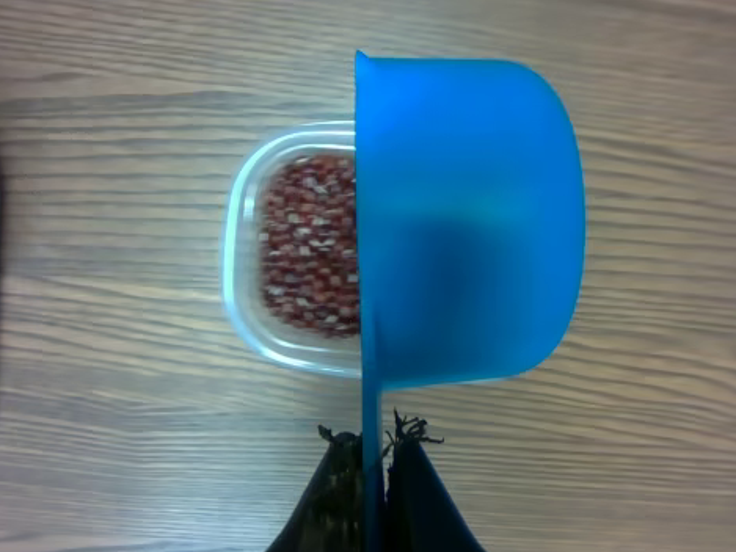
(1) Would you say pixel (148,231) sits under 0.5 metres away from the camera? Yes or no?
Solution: yes
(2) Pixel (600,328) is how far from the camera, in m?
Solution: 0.317 metres or so.
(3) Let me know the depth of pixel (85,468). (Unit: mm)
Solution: The camera is 322 millimetres from pixel (85,468).
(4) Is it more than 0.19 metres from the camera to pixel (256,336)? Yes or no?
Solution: yes
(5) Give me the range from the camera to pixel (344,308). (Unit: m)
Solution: Approximately 0.262 metres.
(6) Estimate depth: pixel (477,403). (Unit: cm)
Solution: Roughly 32.1 centimetres.
